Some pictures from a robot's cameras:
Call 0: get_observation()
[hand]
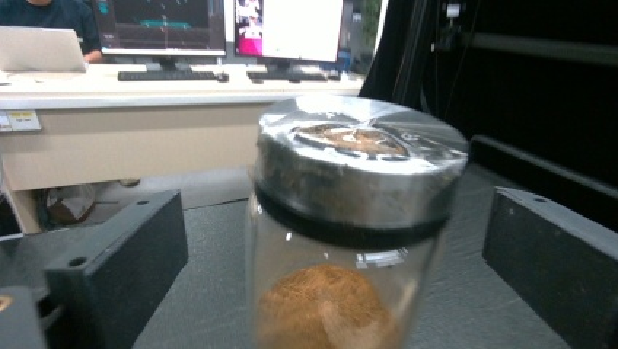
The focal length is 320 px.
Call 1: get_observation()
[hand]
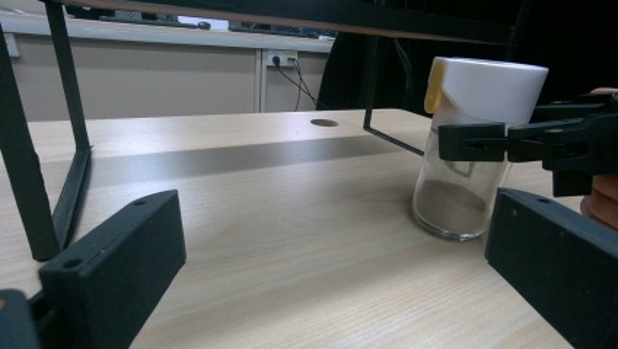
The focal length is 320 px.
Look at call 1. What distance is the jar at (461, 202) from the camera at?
About 26 cm.
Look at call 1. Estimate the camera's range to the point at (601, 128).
About 19 cm.
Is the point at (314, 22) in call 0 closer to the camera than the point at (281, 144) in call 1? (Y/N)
N.
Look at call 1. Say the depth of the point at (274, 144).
About 51 cm.
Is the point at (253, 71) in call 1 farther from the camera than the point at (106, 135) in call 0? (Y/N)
Y.
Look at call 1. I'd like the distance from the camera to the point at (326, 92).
About 179 cm.
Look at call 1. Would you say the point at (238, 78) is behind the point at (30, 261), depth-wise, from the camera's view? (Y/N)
Y.
